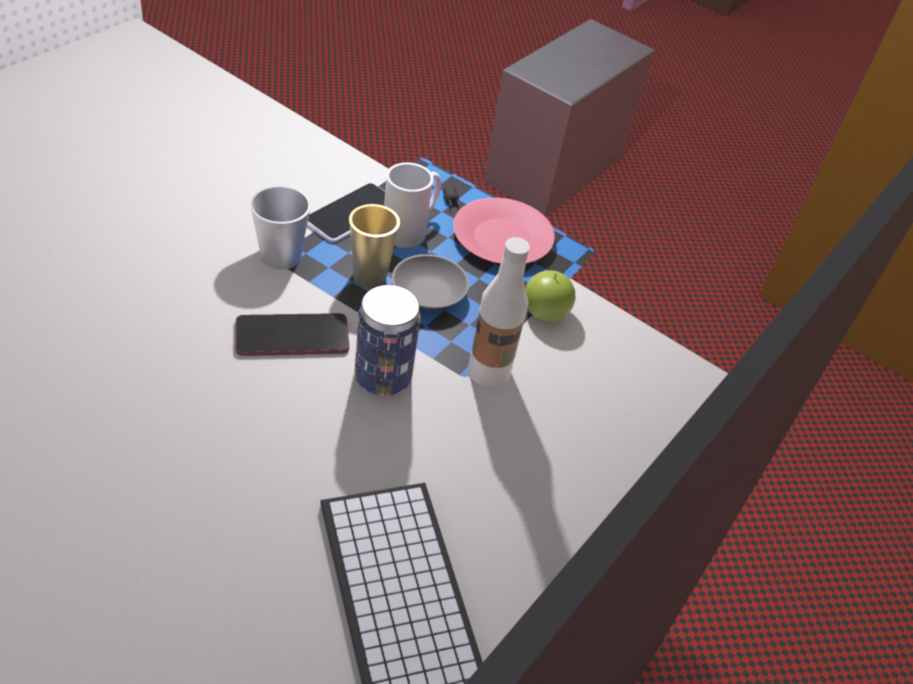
1. Say which is nearer to the lens: the charger at (451, 195) or the phone at (291, 334).
The phone.
2. I'd like the distance from the camera to the cup at (280, 235).
1.38 m.
3. From the camera, how far is the spot at (302, 346)?
1.32 m.
4. Please estimate how far the phone at (291, 334) lies from the cup at (280, 235).
0.15 m.
